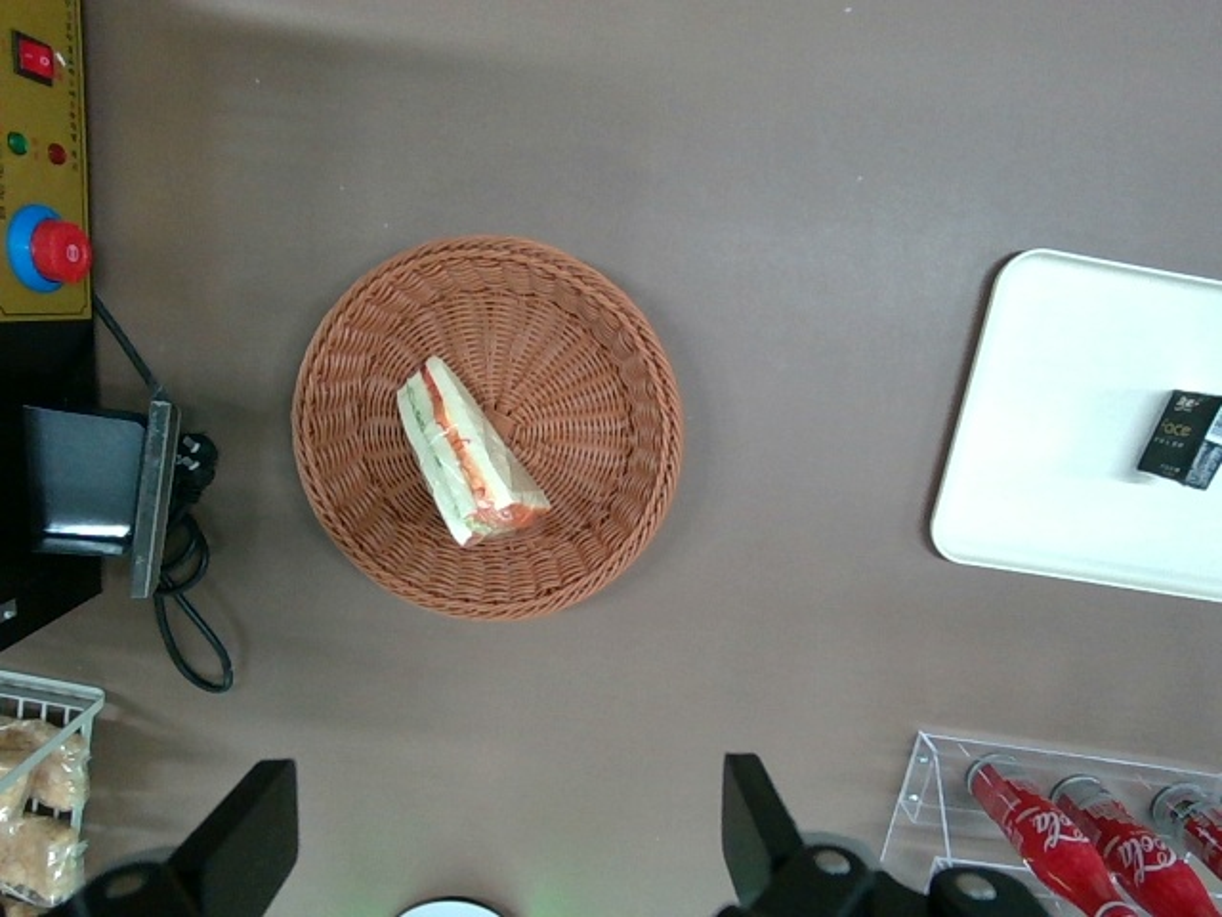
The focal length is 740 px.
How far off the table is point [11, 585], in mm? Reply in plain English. Its height is 117 mm.
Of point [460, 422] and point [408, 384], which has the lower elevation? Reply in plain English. Point [408, 384] is lower.
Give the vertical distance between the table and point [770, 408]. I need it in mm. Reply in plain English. It's 0 mm up.
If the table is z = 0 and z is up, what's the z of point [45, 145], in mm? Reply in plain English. It's 60 mm up.
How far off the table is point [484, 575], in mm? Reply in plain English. It's 30 mm up.
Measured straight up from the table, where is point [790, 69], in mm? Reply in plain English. Its height is 0 mm.
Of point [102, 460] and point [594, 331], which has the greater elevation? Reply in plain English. It's point [102, 460].
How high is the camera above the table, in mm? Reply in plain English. The camera is at 611 mm.
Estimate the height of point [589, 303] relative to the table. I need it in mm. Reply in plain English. Its height is 28 mm.
